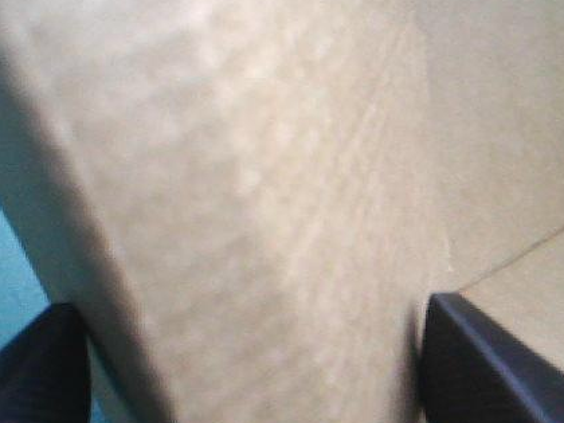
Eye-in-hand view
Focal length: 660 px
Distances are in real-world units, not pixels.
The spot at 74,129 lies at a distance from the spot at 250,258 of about 1.0 inches.
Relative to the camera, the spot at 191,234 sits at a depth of 3.0 inches.
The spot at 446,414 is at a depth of 4.3 inches.
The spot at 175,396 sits 3.3 inches from the camera.
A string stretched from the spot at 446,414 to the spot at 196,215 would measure 2.3 inches.
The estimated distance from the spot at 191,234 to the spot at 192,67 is 0.8 inches.
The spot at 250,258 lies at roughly 3.2 inches from the camera.
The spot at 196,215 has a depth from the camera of 3.0 inches.
